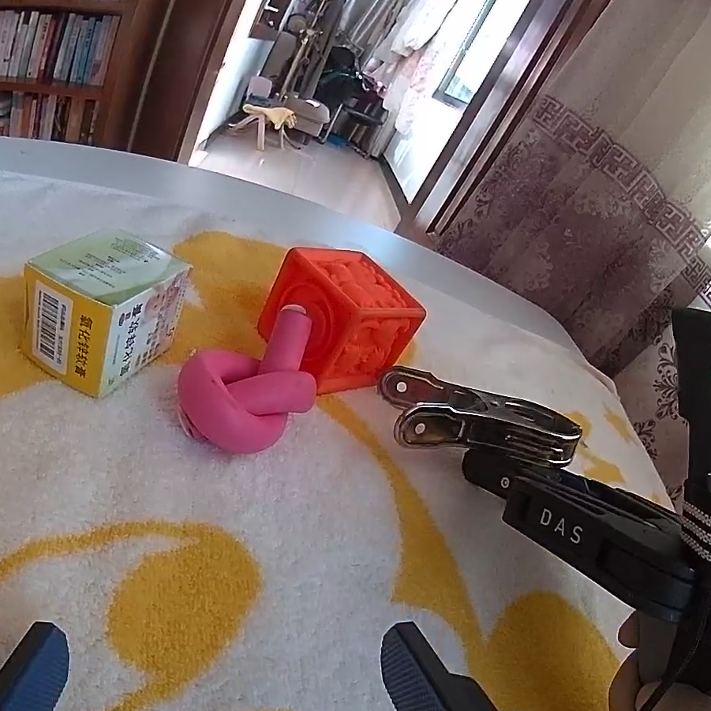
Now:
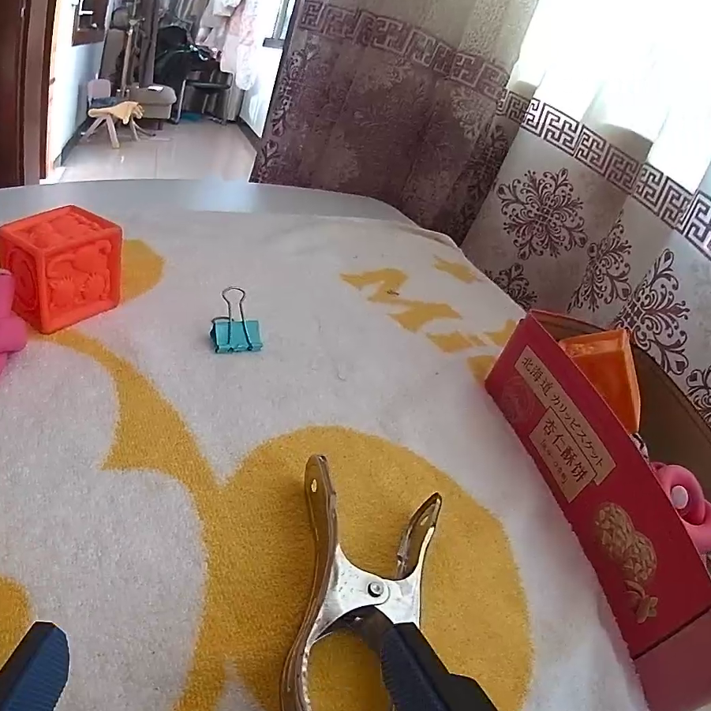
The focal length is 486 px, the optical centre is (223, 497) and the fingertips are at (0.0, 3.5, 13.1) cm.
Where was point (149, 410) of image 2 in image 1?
[426, 537]
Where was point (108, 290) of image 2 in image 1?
[379, 368]
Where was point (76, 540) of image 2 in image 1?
[372, 686]
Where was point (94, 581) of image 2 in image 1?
out of view
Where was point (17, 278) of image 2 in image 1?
[310, 322]
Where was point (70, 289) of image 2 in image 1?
[356, 356]
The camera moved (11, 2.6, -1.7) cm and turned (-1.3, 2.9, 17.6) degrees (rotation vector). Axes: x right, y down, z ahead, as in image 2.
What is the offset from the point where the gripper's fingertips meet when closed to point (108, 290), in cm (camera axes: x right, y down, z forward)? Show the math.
In image 1: (379, 368)
Lens distortion: too large to triangulate
Estimated depth ≈ 25.3 cm
Right of the camera ≈ -6.6 cm
Down from the camera ≈ -11.8 cm
From the fingertips = (right, down, depth) - fingertips = (-6.6, -11.8, 25.3) - (0.0, 3.5, 13.1) = (-6.6, -15.3, 12.2) cm
Between the fingers? no
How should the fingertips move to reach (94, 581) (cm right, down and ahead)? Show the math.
In image 1: out of view, so can't triangulate
Estimated depth ≈ 15.9 cm
Right of the camera ≈ -4.4 cm
Down from the camera ≈ 2.8 cm
From the fingertips = (right, down, depth) - fingertips = (-4.4, 2.8, 15.9) - (0.0, 3.5, 13.1) = (-4.4, -0.7, 2.8) cm
Between the fingers? no
